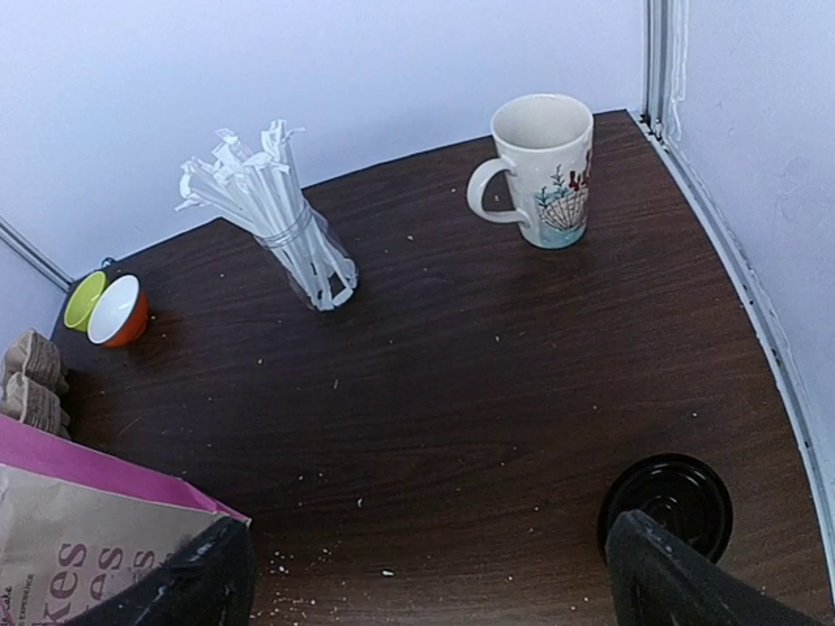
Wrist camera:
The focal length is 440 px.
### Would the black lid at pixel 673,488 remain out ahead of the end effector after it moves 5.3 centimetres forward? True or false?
true

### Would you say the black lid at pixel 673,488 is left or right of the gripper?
right

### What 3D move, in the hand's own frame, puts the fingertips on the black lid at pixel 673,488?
right 16.0 centimetres, then down 11.5 centimetres, then forward 11.1 centimetres

